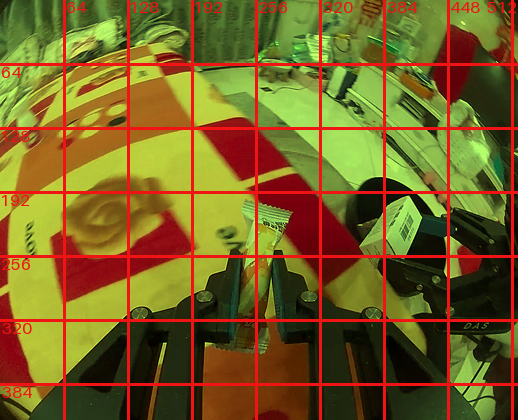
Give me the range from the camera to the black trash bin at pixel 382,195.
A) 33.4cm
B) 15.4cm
A
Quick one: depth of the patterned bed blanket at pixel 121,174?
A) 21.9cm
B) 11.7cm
A
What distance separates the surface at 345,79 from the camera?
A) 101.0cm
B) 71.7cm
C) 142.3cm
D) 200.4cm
C
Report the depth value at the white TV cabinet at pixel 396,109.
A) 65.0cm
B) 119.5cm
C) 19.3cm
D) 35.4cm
B
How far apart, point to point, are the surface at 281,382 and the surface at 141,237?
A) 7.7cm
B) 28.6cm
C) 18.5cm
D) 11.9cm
C
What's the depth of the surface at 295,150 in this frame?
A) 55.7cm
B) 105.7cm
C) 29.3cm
B
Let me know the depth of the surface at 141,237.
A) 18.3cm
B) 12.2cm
A
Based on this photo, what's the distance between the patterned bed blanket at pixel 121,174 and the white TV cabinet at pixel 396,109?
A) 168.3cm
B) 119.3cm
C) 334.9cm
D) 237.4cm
A
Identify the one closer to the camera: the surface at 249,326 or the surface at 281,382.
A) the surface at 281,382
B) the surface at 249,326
B
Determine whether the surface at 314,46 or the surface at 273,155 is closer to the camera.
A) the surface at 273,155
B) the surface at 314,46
A
